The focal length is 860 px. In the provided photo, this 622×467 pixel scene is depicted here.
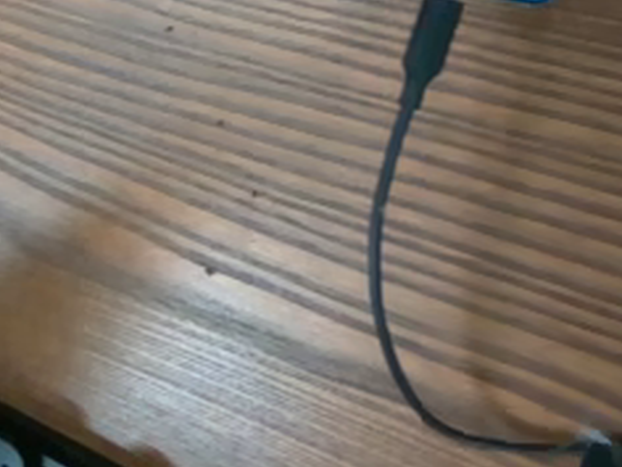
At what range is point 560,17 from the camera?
0.921 ft

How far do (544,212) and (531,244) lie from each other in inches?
0.47

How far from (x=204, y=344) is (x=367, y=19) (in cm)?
15.0

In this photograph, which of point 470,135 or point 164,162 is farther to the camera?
point 164,162

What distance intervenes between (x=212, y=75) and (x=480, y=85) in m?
0.101

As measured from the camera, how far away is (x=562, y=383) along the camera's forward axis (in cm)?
31.0

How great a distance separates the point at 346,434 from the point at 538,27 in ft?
0.548

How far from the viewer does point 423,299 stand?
12.63 inches

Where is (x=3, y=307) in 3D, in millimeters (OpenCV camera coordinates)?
(-149, 36, 402)

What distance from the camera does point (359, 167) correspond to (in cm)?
31.7

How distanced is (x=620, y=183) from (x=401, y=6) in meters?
0.090

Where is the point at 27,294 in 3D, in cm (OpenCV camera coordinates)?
(-13.5, 2.9, 39.5)

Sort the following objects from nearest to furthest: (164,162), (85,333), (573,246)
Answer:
(573,246)
(164,162)
(85,333)

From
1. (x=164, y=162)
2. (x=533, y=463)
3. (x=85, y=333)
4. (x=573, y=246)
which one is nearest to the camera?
(x=573, y=246)

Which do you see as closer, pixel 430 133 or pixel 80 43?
pixel 430 133

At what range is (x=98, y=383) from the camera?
1.279ft

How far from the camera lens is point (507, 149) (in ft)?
0.975

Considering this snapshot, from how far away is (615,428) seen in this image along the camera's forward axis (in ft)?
1.009

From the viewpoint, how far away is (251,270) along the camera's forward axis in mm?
345

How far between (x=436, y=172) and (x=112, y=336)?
165 millimetres

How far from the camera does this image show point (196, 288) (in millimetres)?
357

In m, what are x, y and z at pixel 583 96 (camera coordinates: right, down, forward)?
(0.084, -0.044, 0.284)
